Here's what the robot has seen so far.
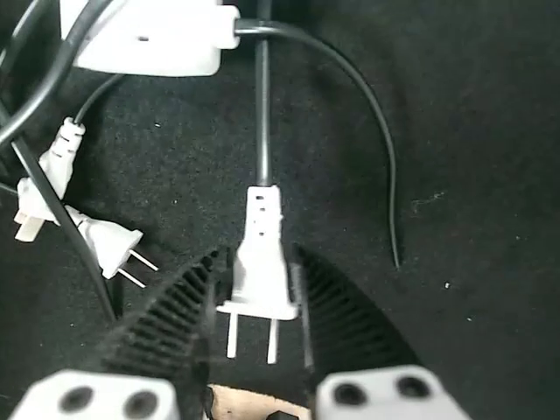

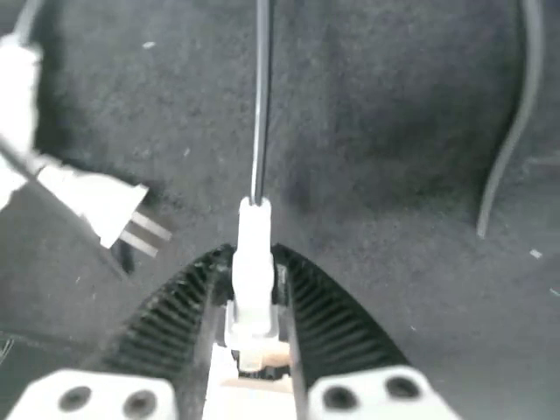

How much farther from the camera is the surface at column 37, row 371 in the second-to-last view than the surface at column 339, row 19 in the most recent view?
114 millimetres.

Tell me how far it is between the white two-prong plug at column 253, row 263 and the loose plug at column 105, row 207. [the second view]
Approx. 51 millimetres.

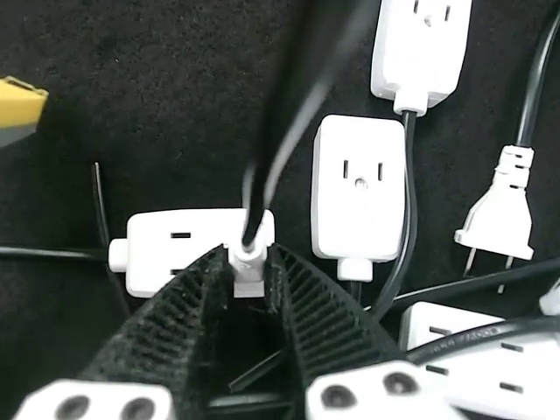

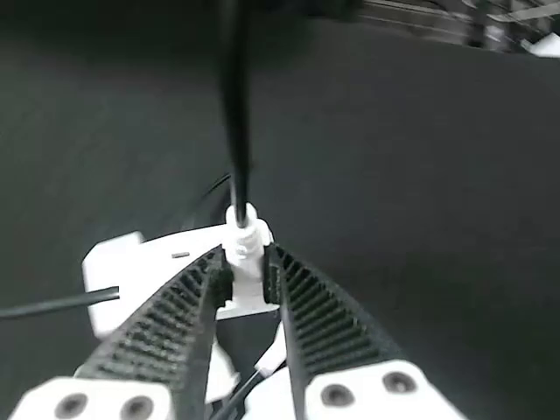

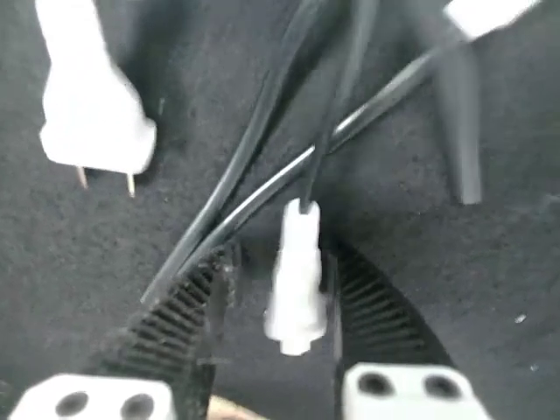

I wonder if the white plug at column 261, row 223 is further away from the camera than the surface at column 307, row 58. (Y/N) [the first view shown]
N.

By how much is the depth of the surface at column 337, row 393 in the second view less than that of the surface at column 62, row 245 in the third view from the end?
56 millimetres.

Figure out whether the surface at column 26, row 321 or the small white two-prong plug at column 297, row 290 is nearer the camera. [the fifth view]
The small white two-prong plug at column 297, row 290.

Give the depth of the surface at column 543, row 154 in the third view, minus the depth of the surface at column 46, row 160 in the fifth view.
47 millimetres.

